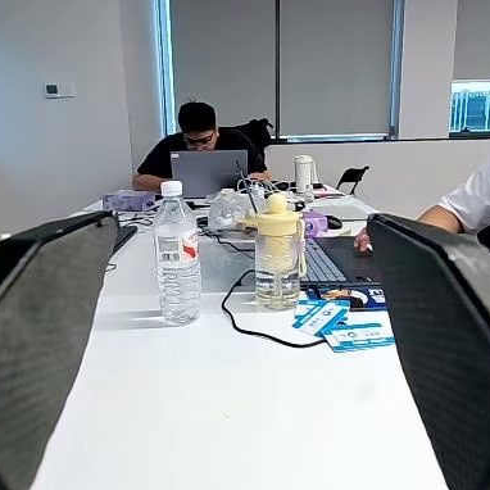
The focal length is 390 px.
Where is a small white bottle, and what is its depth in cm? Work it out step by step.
Location: (176, 252)
Edges: (170, 181), (183, 324)
Span in the image = sqrt((183 - 170)**2 + (324 - 181)**2) = 144 px
Actual span ~ 23.0 cm
Distance = focal length * actual span / span in the image = 390 * 23.0 / 144 = 62.3 cm
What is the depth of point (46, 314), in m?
0.068
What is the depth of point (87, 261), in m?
0.083
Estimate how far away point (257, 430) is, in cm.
40.2
